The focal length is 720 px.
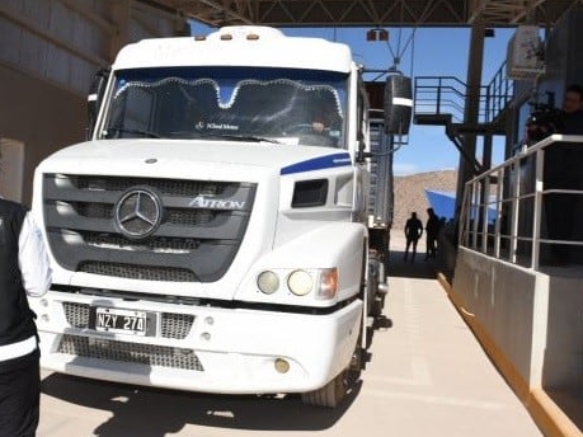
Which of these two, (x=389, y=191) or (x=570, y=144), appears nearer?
(x=570, y=144)

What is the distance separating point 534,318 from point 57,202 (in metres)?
3.74

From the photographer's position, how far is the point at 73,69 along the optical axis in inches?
749

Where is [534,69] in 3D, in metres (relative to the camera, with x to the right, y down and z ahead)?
(4.37, -2.69, 13.23)

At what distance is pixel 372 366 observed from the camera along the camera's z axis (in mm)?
7293

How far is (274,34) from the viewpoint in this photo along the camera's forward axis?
6.42 metres

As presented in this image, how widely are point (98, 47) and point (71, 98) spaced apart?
6.95 metres

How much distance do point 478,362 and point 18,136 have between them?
847 cm

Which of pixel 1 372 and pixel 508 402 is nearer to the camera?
pixel 1 372

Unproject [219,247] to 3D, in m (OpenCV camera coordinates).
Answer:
(-0.45, 0.18, 4.47)

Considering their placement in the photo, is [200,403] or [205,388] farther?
[200,403]

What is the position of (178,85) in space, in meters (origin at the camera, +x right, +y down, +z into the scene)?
(-0.93, -1.10, 5.94)

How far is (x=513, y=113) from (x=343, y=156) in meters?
12.8

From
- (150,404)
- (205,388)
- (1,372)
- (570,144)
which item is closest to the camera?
(1,372)

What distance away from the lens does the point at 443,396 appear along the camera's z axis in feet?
20.6

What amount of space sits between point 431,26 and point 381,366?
773 inches

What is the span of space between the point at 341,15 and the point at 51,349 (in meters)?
21.8

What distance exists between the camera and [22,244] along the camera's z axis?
2868mm

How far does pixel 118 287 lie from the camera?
15.1 feet

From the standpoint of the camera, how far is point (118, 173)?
15.0 feet

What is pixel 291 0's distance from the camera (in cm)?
2468

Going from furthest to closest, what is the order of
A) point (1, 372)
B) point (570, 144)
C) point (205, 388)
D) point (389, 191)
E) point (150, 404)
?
point (389, 191) → point (570, 144) → point (150, 404) → point (205, 388) → point (1, 372)

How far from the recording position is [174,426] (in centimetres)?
501
